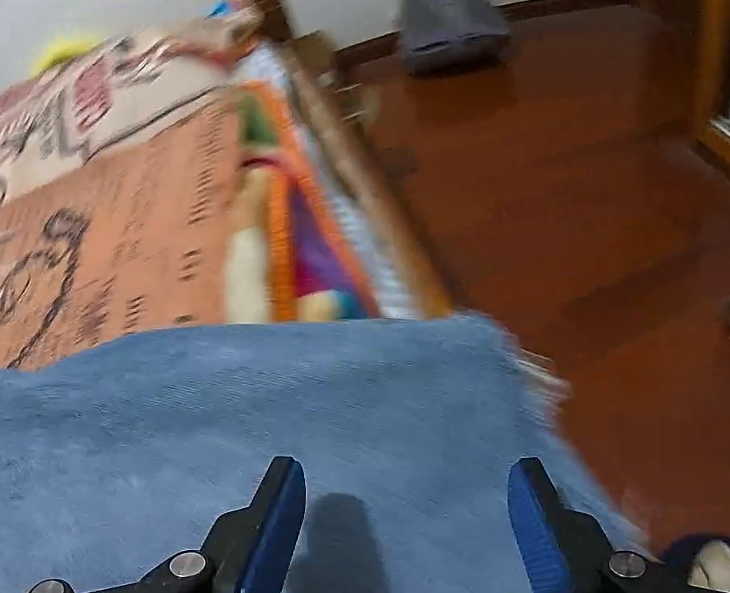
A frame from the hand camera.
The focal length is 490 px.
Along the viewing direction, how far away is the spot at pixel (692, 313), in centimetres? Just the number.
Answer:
74.2
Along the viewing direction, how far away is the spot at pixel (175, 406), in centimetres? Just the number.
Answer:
16.4
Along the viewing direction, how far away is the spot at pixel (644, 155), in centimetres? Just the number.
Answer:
102.8
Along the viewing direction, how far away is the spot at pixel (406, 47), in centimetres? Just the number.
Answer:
140.1
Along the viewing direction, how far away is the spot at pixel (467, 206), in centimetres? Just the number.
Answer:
104.1
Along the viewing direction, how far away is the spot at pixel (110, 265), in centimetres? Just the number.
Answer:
28.9
